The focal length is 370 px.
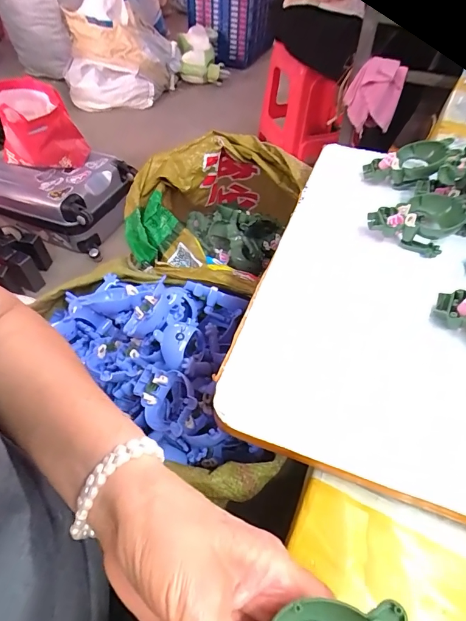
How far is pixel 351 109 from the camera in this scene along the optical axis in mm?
1181

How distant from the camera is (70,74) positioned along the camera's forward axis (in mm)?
2197

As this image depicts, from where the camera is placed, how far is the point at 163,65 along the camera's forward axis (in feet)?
7.56

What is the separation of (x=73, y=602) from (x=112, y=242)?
1.19m

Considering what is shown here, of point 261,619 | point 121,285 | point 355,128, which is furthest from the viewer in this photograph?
point 355,128

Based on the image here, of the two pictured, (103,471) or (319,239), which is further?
(319,239)

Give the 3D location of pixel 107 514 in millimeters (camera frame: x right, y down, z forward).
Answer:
(-65, 106, 194)

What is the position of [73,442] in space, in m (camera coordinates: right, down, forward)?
(-0.094, 0.078, 0.220)

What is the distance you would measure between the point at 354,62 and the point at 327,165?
0.81 metres

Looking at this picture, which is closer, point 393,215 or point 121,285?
point 393,215

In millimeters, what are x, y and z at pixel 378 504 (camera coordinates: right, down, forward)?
(104, 138, 267)

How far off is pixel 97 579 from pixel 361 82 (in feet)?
4.11

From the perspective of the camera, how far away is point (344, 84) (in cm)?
115.2

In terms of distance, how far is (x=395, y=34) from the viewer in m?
1.20

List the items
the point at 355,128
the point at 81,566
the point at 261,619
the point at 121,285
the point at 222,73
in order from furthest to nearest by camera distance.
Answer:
1. the point at 222,73
2. the point at 355,128
3. the point at 121,285
4. the point at 81,566
5. the point at 261,619

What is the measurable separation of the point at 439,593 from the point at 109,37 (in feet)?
8.59

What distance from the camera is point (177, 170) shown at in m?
0.60

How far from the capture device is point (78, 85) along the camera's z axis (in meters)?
2.17

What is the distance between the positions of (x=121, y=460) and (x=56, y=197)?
1.23 metres

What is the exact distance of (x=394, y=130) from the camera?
1258mm

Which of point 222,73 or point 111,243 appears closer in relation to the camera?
point 111,243

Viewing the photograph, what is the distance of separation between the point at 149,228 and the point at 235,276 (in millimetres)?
157

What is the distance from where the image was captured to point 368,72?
1.07m
